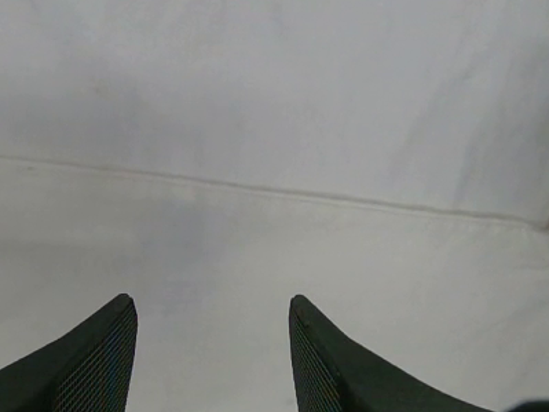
What's the distance to pixel [235, 217] from the camera position? In cm, please. Format: JSON
Answer: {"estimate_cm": 22.5}
what is distance of pixel [62, 404] to the camera
In cm, please. Format: JSON
Answer: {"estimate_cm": 8.1}
Camera-to-pixel [79, 379] range? In cm, please. Format: JSON
Answer: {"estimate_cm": 9.0}
What depth does the camera see pixel [145, 138] at? In cm, please. Format: JSON
Answer: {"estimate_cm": 20.3}
Find the depth of pixel [380, 132]. In cm, please. Format: JSON
Answer: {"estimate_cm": 24.9}
How much distance separates the camera from pixel [446, 228]? In cm, please. Format: JSON
Answer: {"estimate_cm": 27.5}
Need depth of pixel [403, 280] from the camera. In cm, please. Format: JSON
Answer: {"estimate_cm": 26.9}
Q: distance between pixel [62, 404] and pixel [380, 132]? In cm, please. Format: JSON
Answer: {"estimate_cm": 19.7}
